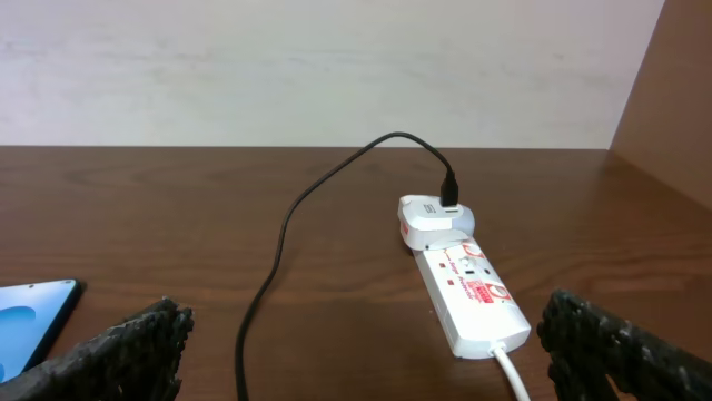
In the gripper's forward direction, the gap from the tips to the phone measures 15.9 centimetres.
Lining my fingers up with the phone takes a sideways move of 26.2 centimetres left.
